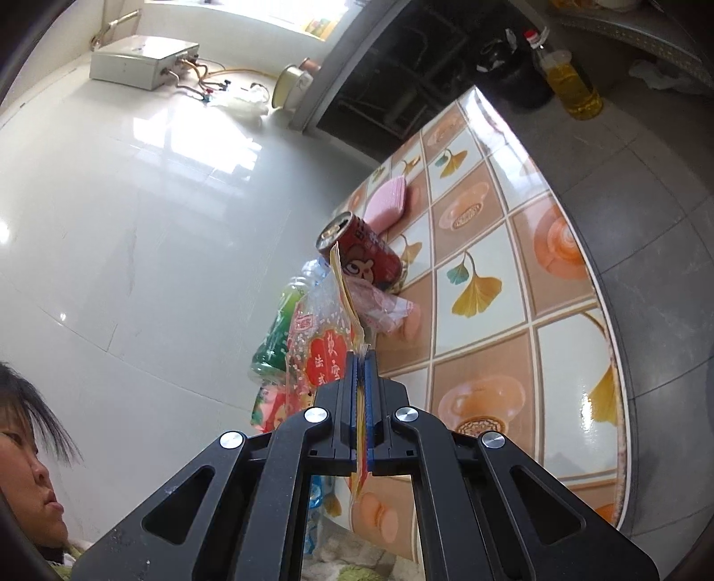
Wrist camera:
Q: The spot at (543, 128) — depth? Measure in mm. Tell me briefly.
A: The camera sees the spot at (543, 128) at a depth of 709mm.
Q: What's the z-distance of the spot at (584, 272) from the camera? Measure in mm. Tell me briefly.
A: The spot at (584, 272) appears at a camera distance of 128mm.
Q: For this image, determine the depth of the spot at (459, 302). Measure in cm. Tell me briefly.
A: Along the camera's viewing axis, the spot at (459, 302) is 22.4cm out.
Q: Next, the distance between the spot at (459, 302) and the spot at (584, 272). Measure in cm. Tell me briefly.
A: The distance separating the spot at (459, 302) and the spot at (584, 272) is roughly 11.2cm.
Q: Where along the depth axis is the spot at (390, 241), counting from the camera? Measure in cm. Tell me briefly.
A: The camera sees the spot at (390, 241) at a depth of 39.4cm.
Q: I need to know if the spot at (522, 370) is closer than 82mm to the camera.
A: nope
